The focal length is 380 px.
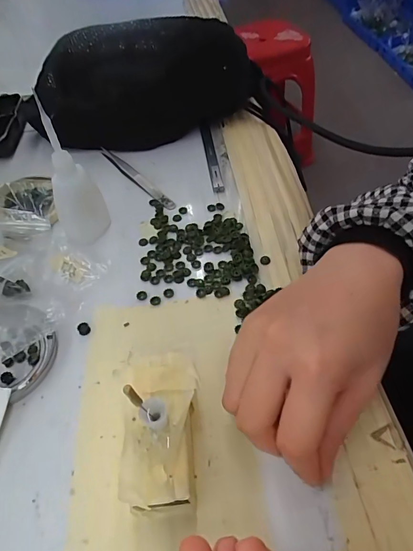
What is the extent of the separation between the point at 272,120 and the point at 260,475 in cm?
36.5

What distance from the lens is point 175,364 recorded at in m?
0.228

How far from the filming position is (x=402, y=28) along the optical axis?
89.13 inches

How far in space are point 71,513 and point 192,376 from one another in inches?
3.96

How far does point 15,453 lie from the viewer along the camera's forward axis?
232 millimetres

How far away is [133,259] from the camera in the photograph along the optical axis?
12.76 inches

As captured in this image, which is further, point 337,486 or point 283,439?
point 337,486

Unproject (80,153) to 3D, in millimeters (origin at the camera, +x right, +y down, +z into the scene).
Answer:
(-146, -142, 441)

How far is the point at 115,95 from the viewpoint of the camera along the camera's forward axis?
15.16 inches

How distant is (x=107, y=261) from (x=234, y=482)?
19.3 centimetres

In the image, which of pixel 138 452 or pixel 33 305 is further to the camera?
pixel 33 305

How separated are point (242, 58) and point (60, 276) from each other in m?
0.296

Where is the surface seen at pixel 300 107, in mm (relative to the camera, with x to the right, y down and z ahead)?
(378, -675, 1524)

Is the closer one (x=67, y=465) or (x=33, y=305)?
(x=67, y=465)

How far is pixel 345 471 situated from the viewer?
0.217 m

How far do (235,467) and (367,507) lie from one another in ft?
0.241

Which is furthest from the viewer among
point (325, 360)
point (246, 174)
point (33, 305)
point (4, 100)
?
point (4, 100)

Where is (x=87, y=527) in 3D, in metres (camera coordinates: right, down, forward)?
(-0.065, 0.138, 0.208)

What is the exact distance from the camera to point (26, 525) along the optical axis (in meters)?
0.210

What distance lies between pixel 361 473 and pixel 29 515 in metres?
0.189

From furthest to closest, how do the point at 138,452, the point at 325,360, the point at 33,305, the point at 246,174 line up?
the point at 246,174, the point at 33,305, the point at 138,452, the point at 325,360

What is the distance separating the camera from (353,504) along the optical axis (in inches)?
8.15

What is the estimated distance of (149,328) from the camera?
0.925 feet
